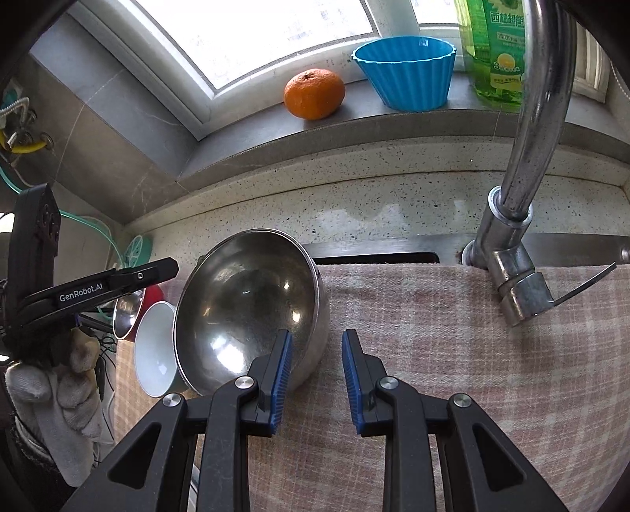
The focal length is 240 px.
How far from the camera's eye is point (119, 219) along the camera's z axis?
0.501 meters

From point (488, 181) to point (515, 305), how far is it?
0.613 ft

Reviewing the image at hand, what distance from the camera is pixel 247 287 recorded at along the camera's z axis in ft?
0.655

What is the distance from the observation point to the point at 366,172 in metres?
0.292

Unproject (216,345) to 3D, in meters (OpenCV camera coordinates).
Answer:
(-0.085, 0.062, 0.188)

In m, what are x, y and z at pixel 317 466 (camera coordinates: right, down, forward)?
(0.001, 0.173, 0.165)

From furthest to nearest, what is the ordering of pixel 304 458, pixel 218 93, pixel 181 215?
pixel 181 215 → pixel 218 93 → pixel 304 458

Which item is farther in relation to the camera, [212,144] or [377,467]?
[212,144]

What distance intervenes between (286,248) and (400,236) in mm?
136

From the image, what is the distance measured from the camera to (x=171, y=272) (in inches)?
7.24

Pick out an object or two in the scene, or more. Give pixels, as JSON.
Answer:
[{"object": "green soap bottle", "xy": [495, 51]}, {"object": "blue ribbed cup", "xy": [410, 72]}, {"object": "chrome faucet", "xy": [528, 158]}]

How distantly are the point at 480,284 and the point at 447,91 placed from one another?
20.5 cm

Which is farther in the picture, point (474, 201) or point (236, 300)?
point (474, 201)

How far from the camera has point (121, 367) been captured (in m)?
0.330

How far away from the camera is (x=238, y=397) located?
0.227 ft

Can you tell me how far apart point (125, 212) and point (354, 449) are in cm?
67.8

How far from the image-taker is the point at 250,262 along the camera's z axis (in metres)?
0.203

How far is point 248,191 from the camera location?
1.178ft
